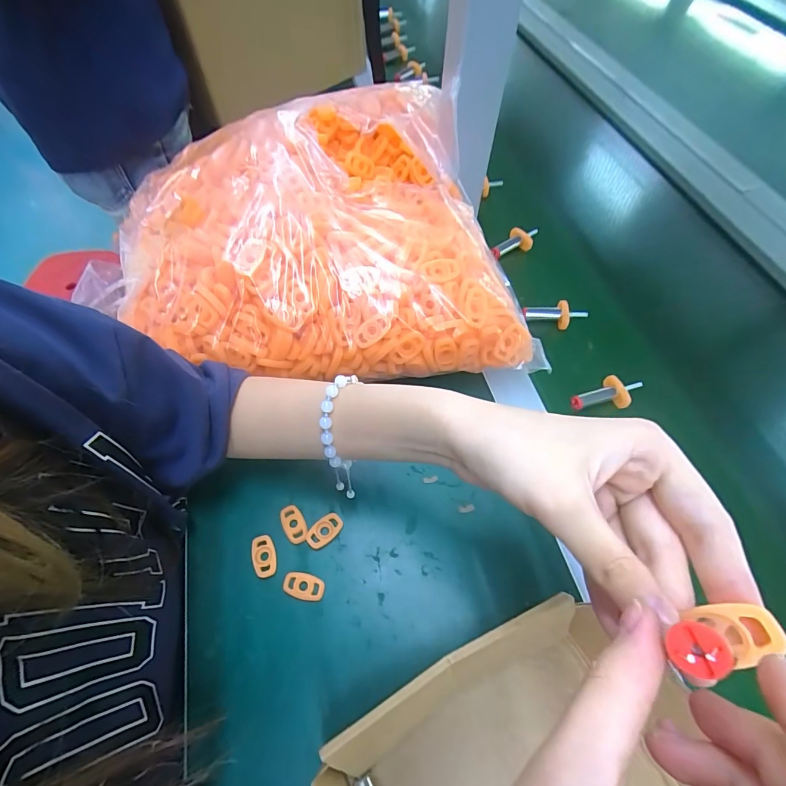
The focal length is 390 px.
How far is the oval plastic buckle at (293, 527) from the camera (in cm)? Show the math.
Edge pixels: (285, 506), (302, 543)
True size ≈ 3.4 cm
Apparent size = √((302 − 285)² + (543 − 506)²) = 41 px
Depth = focal length × true size ÷ apparent size = 390 × 3.4 ÷ 41 = 32.3 cm
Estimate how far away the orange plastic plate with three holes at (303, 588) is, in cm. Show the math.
Edge pixels: (282, 586), (324, 586)
True size ≈ 3.4 cm
Apparent size = 324 − 282 = 42 px
Depth = focal length × true size ÷ apparent size = 390 × 3.4 ÷ 42 = 31.6 cm
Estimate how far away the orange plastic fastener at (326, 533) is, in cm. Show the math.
Edge pixels: (308, 545), (340, 516)
True size ≈ 3.6 cm
Apparent size = √((340 − 308)² + (545 − 516)²) = 43 px
Depth = focal length × true size ÷ apparent size = 390 × 3.6 ÷ 43 = 32.7 cm
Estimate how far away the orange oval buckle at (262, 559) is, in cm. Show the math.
Edge pixels: (259, 535), (268, 578)
True size ≈ 3.6 cm
Apparent size = √((268 − 259)² + (578 − 535)²) = 44 px
Depth = focal length × true size ÷ apparent size = 390 × 3.6 ÷ 44 = 31.9 cm
